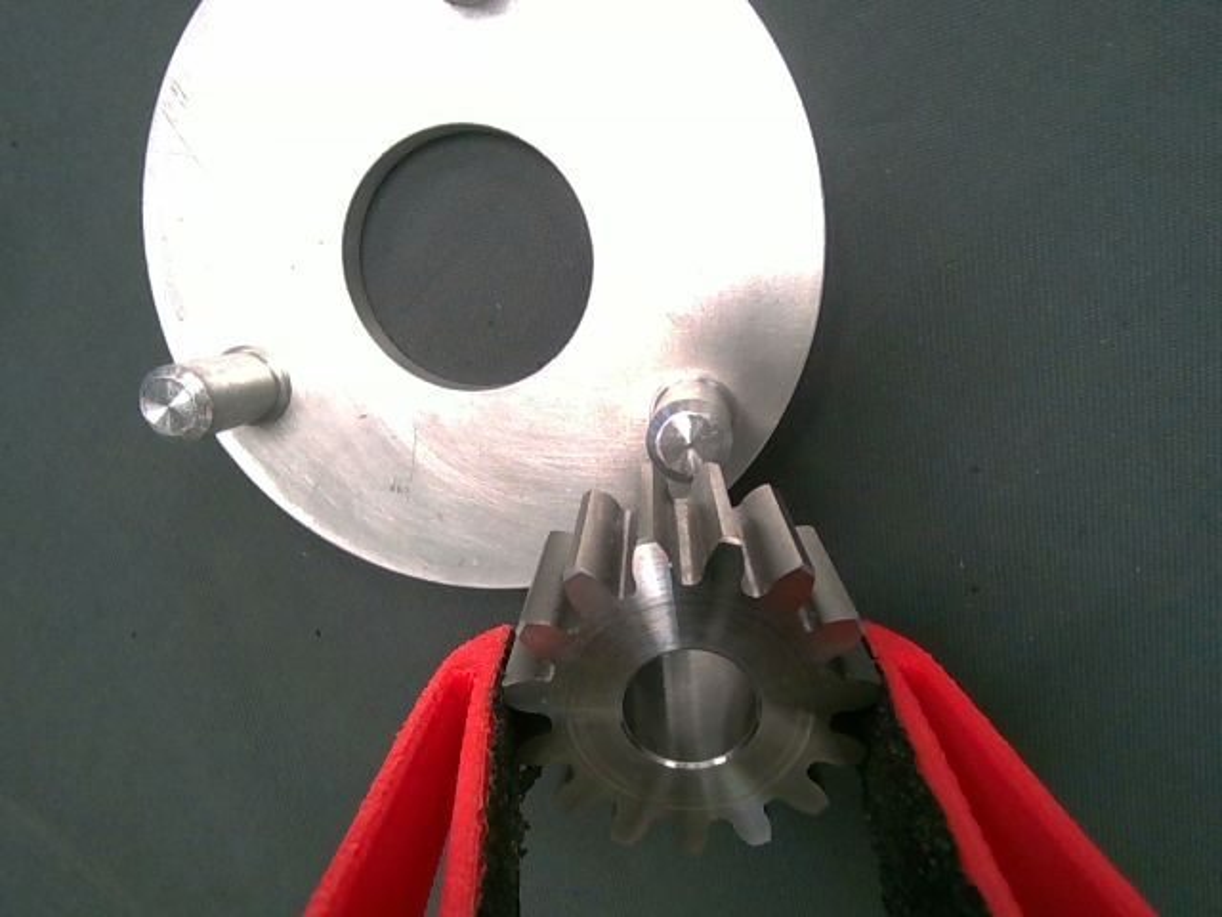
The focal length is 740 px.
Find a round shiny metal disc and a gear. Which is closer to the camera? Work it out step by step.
Round shiny metal disc: pixel (663, 106), depth ≈ 12.6 cm
Gear: pixel (684, 654), depth ≈ 8.2 cm
Compare the depths: 8.2 < 12.6
Closer to the camera: gear
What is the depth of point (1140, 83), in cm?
12.5
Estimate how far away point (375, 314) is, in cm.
14.7
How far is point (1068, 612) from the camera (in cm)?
15.0
